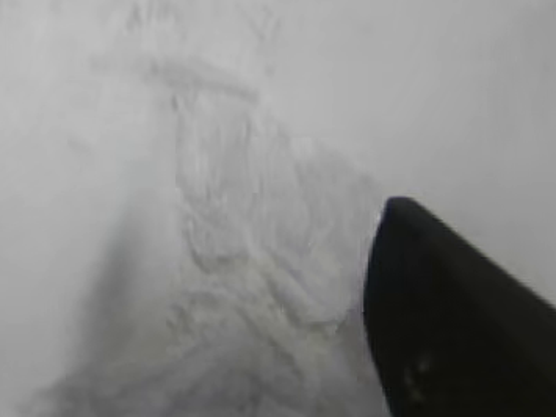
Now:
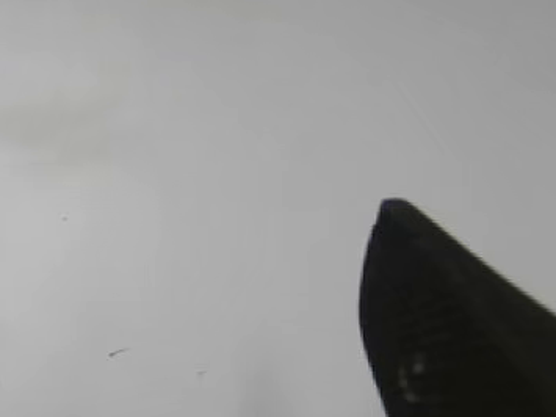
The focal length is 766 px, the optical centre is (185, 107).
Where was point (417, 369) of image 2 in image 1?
on the gripper
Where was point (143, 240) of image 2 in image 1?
out of view
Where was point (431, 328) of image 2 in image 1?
on the gripper
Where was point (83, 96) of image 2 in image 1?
out of view
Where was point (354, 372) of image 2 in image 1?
out of view
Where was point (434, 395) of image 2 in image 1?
on the gripper
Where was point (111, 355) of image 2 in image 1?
out of view
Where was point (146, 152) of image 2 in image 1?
out of view
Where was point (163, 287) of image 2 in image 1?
out of view
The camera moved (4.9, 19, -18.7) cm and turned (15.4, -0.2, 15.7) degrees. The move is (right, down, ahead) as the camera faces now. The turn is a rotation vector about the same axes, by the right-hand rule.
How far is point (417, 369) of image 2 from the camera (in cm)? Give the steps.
Match in image 1: it moves with the camera, so can't triangulate
Depth by eye ≈ 9.9 cm
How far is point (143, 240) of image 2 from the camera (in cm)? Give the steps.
Match in image 1: out of view, so can't triangulate
Depth by eye ≈ 31.4 cm
